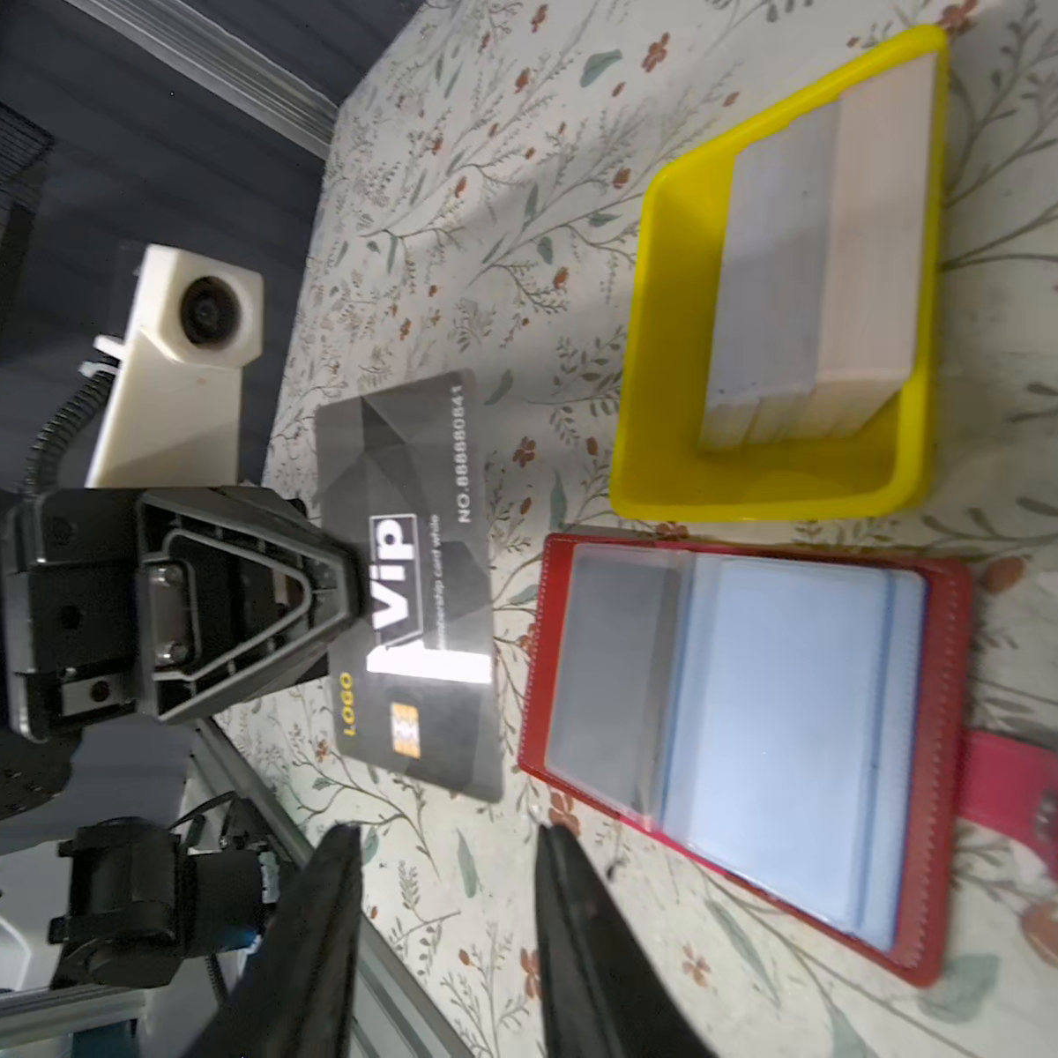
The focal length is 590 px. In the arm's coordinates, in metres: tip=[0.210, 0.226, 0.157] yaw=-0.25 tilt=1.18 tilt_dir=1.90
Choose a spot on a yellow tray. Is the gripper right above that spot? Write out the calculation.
Yellow tray: pixel (664, 460)
Going straight down, the gripper lands at: (827, 826)
Offset right in the picture ≈ -0.023 m
Offset up in the picture ≈ 0.118 m
Picture right, in the arm's axes = (cos(yaw), sin(yaw)) = (cos(-0.25), sin(-0.25)) = (0.969, -0.247)
Picture up, in the arm's axes = (-sin(yaw), cos(yaw)) = (0.247, 0.969)
Move = offset right · picture right + offset up · picture up = -0.023 · (0.969, -0.247) + 0.118 · (0.247, 0.969) = (0.007, 0.120) m
Target = tip + move = (0.210, 0.226) + (0.007, 0.120) = (0.217, 0.346) m
Length of the move = √(0.007² + 0.120²) = 0.120 m
Lined up (within 0.02 m)? 0.120 ≥ 0.02, so no
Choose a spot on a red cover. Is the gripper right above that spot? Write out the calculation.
Red cover: pixel (911, 960)
Going straight down, the gripper lands at: (827, 826)
Offset right in the picture ≈ 0.012 m
Offset up in the picture ≈ -0.029 m
Picture right, in the arm's axes = (cos(yaw), sin(yaw)) = (cos(-0.25), sin(-0.25)) = (0.969, -0.247)
Picture up, in the arm's axes = (-sin(yaw), cos(yaw)) = (0.247, 0.969)
Move = offset right · picture right + offset up · picture up = 0.012 · (0.969, -0.247) + (-0.029) · (0.247, 0.969) = (0.004, -0.031) m
Target = tip + move = (0.210, 0.226) + (0.004, -0.031) = (0.214, 0.195) m
Length of the move = √(0.004² + (-0.031)²) = 0.031 m
Lined up (within 0.02 m)? 0.031 ≥ 0.02, so no
